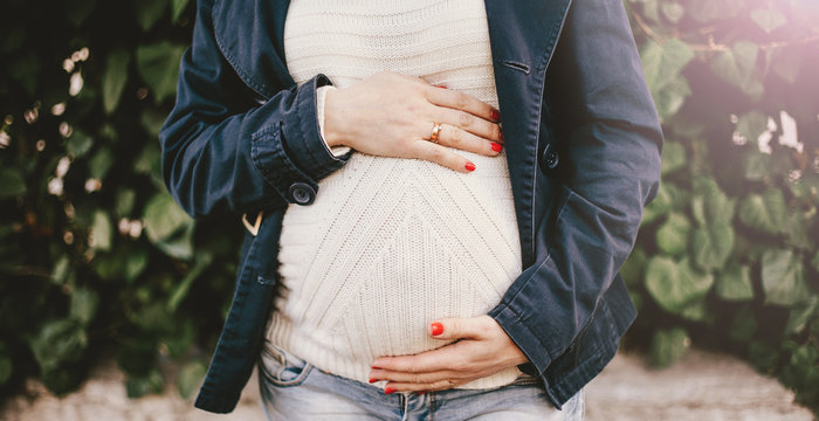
The z-distance from the camera to the green leaf at (675, 283) is 84.0 cm.
The green leaf at (675, 283) is roughly 7.8 cm across.
